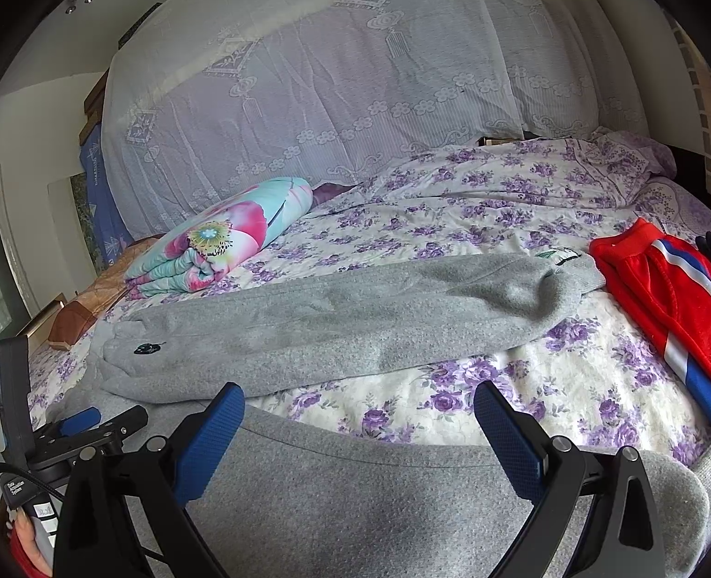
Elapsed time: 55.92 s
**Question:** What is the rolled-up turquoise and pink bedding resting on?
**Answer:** The bed

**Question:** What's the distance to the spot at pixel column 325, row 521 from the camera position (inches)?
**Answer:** 4 inches

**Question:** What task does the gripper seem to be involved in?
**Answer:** It seems to be handling or folding clothing on a bed.

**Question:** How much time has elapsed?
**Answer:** 55.92 s

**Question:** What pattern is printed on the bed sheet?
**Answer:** Purple flowers on white

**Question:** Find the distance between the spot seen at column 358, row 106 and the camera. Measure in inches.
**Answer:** 24 inches

